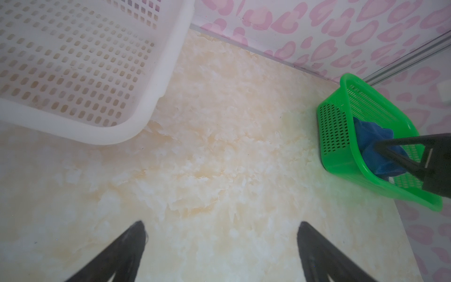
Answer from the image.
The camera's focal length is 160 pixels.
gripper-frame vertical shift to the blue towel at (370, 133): 4.3 cm down
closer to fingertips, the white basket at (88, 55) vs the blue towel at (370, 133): white basket
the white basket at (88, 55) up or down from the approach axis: up
